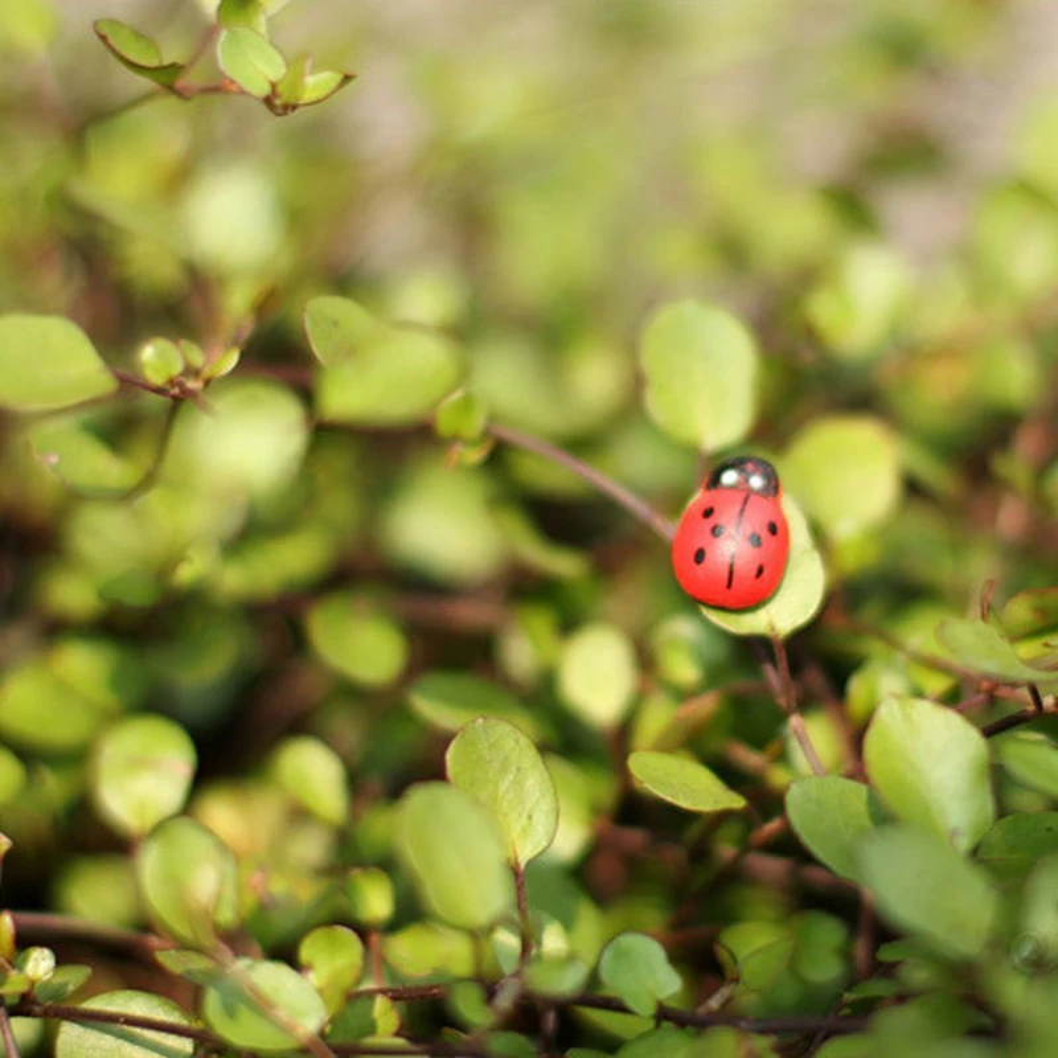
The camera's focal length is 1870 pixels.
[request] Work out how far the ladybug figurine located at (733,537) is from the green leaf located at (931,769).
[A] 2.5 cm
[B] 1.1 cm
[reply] [A]
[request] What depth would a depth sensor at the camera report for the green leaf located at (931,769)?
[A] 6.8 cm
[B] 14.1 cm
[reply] [B]
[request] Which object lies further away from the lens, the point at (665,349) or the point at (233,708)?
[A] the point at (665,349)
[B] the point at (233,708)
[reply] [B]
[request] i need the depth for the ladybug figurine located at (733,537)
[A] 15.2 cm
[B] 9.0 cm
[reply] [A]
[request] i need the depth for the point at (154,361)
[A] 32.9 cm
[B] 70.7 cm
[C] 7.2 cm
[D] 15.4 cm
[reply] [D]
